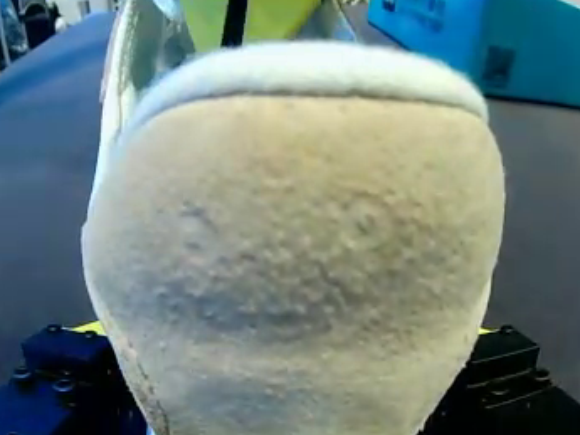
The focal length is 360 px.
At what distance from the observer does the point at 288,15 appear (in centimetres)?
8.9

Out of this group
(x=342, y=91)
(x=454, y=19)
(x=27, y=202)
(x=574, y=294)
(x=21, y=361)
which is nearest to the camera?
(x=342, y=91)

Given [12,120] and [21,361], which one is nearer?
[21,361]

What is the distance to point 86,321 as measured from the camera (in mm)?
131

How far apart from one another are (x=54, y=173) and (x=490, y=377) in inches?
10.18

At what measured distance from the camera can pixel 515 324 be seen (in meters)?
0.138

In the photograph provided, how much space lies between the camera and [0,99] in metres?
0.302

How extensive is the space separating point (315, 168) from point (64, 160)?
0.241 meters

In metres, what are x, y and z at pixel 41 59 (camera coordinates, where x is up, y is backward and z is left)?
(0.238, -0.414, 0.394)

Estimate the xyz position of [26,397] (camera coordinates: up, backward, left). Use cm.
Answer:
(-3.9, -5.1, 5.4)

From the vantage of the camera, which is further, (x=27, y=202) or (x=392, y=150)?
(x=27, y=202)

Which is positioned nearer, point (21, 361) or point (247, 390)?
point (247, 390)

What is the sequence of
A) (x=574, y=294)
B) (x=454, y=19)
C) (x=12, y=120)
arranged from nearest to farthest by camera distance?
(x=574, y=294)
(x=12, y=120)
(x=454, y=19)

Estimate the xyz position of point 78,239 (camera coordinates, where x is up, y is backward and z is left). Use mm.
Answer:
(-14, -165, 112)

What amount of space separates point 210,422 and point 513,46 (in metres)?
0.426

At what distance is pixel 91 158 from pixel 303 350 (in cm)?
22.7

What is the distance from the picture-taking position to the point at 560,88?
34.4cm

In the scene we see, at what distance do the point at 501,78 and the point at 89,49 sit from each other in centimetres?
57.1

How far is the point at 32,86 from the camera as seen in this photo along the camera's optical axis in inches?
12.86

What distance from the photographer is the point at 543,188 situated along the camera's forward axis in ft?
0.718

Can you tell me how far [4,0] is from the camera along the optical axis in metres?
1.481

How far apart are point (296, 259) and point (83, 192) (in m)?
0.195

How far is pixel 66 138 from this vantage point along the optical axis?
23.9 cm
